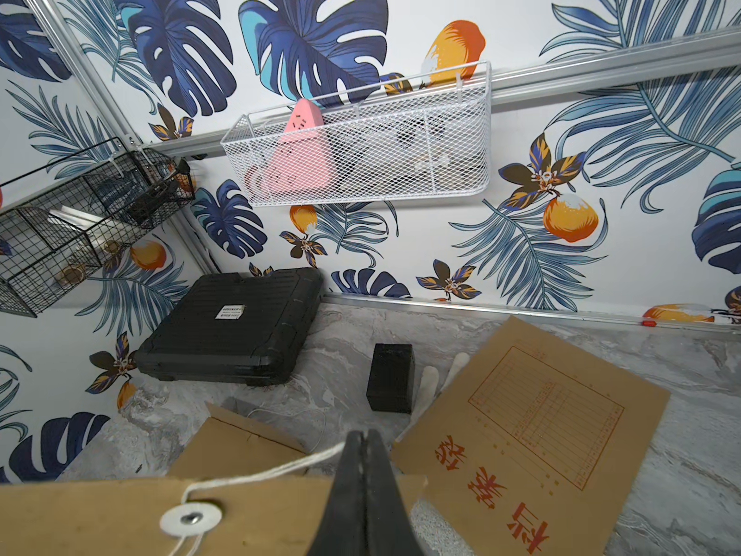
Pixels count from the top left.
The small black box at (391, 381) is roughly 7.7 centimetres across.
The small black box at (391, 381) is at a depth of 52.5 centimetres.
